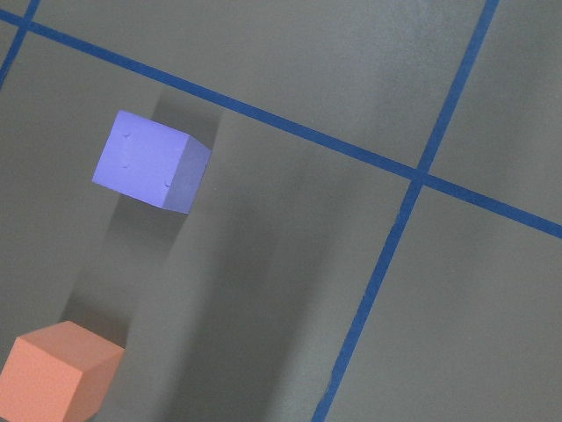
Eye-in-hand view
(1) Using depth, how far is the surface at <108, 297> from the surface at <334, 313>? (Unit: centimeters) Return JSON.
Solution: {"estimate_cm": 20.1}
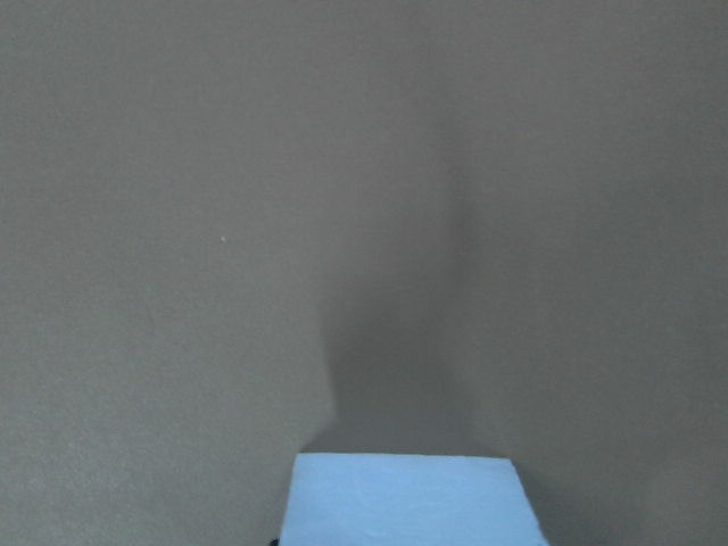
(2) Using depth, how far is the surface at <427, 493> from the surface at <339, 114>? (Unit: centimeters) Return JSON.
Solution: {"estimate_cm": 9.9}
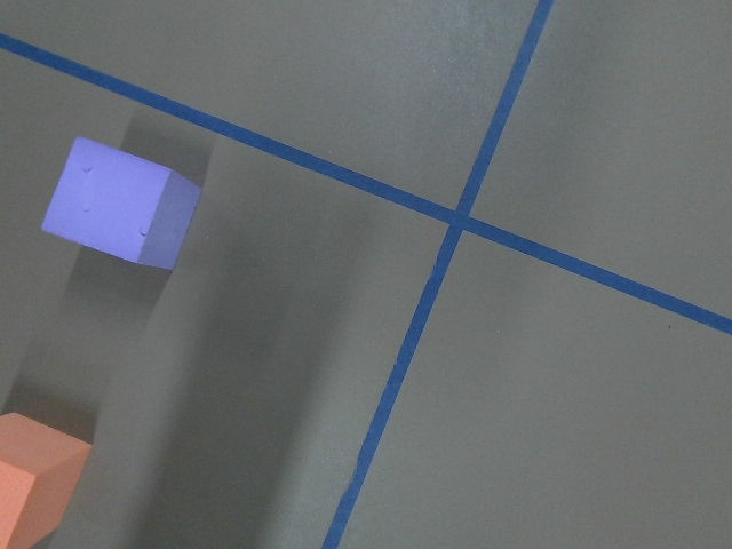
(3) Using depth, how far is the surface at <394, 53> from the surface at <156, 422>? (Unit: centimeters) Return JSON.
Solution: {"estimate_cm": 30.7}
